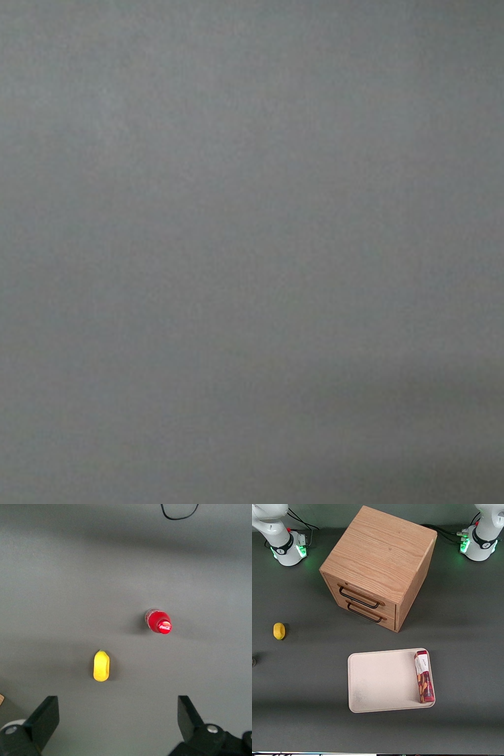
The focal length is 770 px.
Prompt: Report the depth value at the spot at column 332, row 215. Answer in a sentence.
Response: Along the camera's viewing axis, the spot at column 332, row 215 is 21.8 inches out.

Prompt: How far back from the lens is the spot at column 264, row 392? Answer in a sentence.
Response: The spot at column 264, row 392 is at a depth of 22.3 inches.

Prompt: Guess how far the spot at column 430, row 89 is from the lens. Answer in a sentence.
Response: The spot at column 430, row 89 is at a depth of 21.4 inches.

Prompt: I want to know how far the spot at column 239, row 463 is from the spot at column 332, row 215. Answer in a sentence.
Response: The actual distance between the spot at column 239, row 463 and the spot at column 332, row 215 is close to 7.9 inches.

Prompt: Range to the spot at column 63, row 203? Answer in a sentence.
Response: The distance between the lens and the spot at column 63, row 203 is 22.3 inches.

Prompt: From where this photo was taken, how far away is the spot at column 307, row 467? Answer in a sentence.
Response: From where the picture was taken, the spot at column 307, row 467 is about 22.4 inches away.

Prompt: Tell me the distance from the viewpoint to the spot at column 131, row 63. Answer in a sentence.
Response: The camera is separated from the spot at column 131, row 63 by 21.9 inches.

